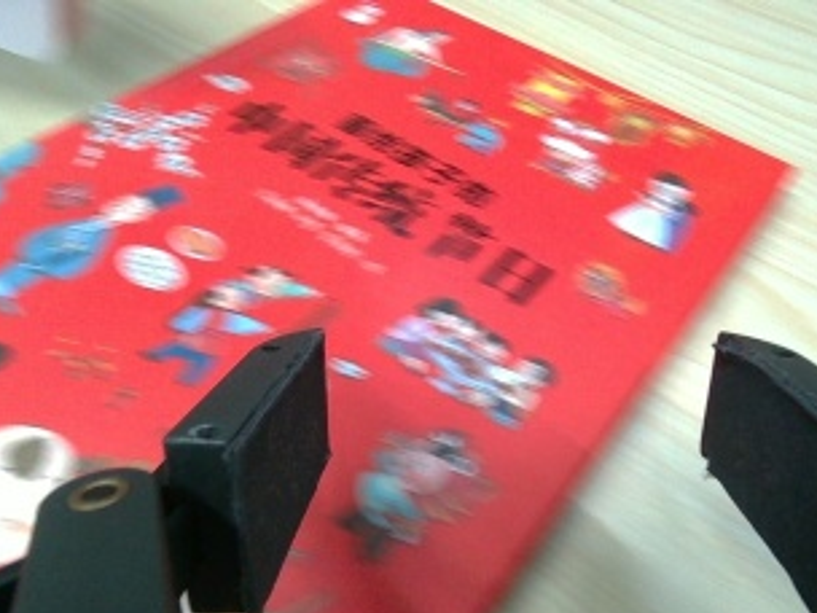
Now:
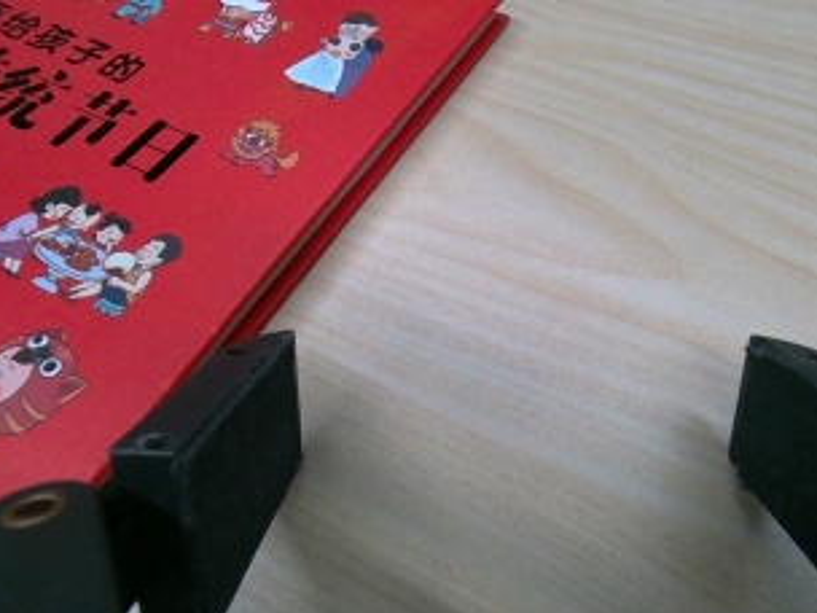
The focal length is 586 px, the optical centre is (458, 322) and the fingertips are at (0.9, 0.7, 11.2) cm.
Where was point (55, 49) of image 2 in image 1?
[416, 168]
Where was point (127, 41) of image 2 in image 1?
[476, 169]
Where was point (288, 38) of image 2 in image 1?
[613, 189]
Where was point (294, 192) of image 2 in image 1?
[638, 335]
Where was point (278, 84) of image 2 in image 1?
[610, 231]
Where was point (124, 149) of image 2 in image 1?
[490, 270]
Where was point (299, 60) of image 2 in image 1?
[625, 211]
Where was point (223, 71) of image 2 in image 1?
[561, 211]
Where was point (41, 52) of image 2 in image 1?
[406, 169]
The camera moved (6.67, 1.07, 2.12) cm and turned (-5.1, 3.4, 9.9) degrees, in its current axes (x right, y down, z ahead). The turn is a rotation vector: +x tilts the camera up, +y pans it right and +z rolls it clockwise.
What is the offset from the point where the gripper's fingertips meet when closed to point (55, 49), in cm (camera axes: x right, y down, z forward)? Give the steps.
Match in image 1: (416, 168)
Lens distortion: small
With the camera's turn undone = (416, 168) rotated by (5.1, -3.4, -9.9) degrees = (348, 123)
Shift in x = 348 - 55 = 293 px
Pixels from centre = 348 - 458 = -110 px
Depth = (focal length * move right - pixels from centre * move ahead) / shift = (586 * 6.67 - (-110) * 2.12) / 293 = (3908.62 - (-233.2)) / 293 = 4141.82 / 293 = 14.1 cm
Right of the camera = (x - centre x) * depth / focal length = (55 - 458) * 14.1 / 586 = -9.7 cm
Down from the camera = (y - centre y) * depth / focal length = (49 - 322) * 14.1 / 586 = -6.6 cm
From the fingertips = (right, down, depth) - fingertips = (-9.7, -6.6, 14.1) - (0.9, 0.7, 11.2) = (-10.6, -7.3, 2.9) cm
Between the fingers? no
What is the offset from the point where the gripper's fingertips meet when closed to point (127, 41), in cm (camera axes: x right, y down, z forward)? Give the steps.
Match in image 1: (476, 169)
Lens distortion: small
With the camera's turn undone = (476, 169) rotated by (5.1, -3.4, -9.9) degrees = (409, 114)
Shift in x = 409 - 127 = 282 px
Pixels from centre = 409 - 458 = -49 px
Depth = (focal length * move right - pixels from centre * move ahead) / shift = (586 * 6.67 - (-49) * 2.12) / 282 = (3908.62 - (-103.88)) / 282 = 4012.5 / 282 = 14.2 cm
Right of the camera = (x - centre x) * depth / focal length = (127 - 458) * 14.2 / 586 = -8.0 cm
Down from the camera = (y - centre y) * depth / focal length = (41 - 322) * 14.2 / 586 = -6.8 cm
From the fingertips = (right, down, depth) - fingertips = (-8.0, -6.8, 14.2) - (0.9, 0.7, 11.2) = (-8.9, -7.5, 3.0) cm
Between the fingers? no
